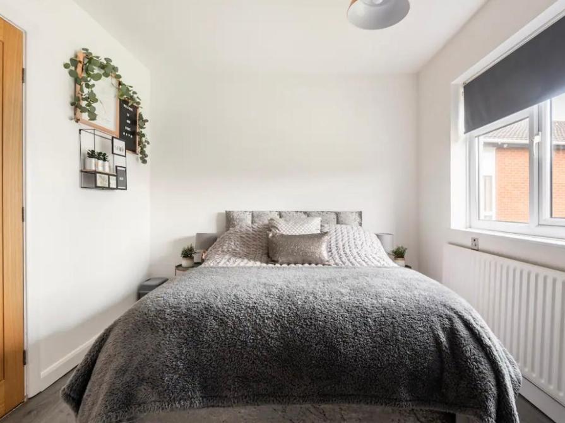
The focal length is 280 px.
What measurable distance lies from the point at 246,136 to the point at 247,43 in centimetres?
85

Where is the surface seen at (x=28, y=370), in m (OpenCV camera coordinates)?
(-1.42, 0.89, 1.66)

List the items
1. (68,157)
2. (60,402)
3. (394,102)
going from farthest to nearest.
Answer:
(394,102)
(68,157)
(60,402)

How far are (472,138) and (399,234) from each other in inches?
43.8

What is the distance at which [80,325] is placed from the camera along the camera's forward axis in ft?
6.70

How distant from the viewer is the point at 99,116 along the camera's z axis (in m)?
2.21

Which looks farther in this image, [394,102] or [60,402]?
[394,102]

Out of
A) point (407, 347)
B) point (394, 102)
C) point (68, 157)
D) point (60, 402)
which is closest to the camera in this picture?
point (407, 347)

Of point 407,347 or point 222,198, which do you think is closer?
point 407,347

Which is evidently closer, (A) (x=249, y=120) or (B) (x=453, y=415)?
(B) (x=453, y=415)

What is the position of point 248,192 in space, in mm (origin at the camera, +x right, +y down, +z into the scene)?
(-344, -196, 2935)

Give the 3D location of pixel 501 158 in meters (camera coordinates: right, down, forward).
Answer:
(1.62, -0.39, 1.98)

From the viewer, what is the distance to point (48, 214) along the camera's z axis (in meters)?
1.79

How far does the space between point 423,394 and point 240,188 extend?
92.8 inches

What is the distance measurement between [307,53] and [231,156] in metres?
1.21

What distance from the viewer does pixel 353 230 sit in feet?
7.84

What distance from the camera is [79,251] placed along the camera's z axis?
2.03m

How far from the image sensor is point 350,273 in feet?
5.06

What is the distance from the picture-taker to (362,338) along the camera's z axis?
1.01 m

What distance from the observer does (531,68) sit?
157cm

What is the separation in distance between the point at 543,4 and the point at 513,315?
5.58ft

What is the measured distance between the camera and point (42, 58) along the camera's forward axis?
5.79 ft

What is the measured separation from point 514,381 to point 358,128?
2413 mm
